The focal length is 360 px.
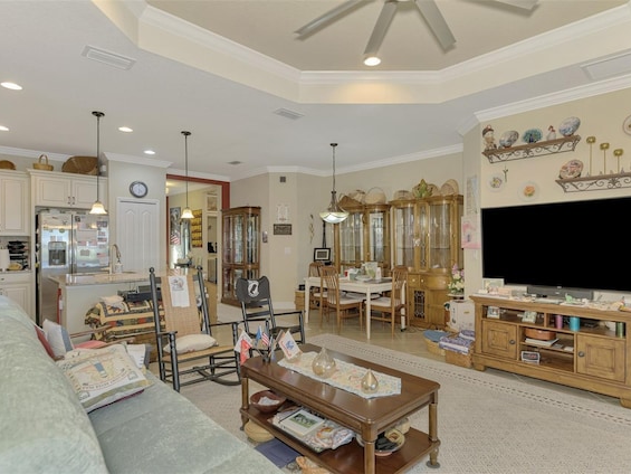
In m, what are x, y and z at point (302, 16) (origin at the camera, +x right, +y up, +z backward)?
(-0.10, 1.65, -2.74)

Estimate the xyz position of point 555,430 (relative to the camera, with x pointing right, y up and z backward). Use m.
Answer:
(1.66, -1.34, -2.49)

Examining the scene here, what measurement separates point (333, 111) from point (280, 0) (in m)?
1.49

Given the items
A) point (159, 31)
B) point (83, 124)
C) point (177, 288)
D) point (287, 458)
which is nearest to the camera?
point (287, 458)

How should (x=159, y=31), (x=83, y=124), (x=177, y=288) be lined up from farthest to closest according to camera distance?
(x=83, y=124)
(x=177, y=288)
(x=159, y=31)

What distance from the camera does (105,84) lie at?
328 cm

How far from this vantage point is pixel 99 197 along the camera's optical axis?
579 cm

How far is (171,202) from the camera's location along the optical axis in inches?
408

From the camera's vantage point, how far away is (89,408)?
5.40 ft

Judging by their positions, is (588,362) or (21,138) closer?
(588,362)

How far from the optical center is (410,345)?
15.0ft

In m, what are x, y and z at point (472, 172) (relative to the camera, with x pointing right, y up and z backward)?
(1.85, 0.75, -4.24)

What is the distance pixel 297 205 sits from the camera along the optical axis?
23.0 feet

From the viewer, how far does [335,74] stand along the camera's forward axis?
3642 mm

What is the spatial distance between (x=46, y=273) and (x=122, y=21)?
13.8ft

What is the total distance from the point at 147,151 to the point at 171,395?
15.7ft

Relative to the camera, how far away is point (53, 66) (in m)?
2.96

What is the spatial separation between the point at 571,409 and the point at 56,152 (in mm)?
7194

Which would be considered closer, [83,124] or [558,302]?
[558,302]

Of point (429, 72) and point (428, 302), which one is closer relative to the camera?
point (429, 72)

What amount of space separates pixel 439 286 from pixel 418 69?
306cm

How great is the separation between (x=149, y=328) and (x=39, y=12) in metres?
2.80

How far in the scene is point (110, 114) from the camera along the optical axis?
160 inches
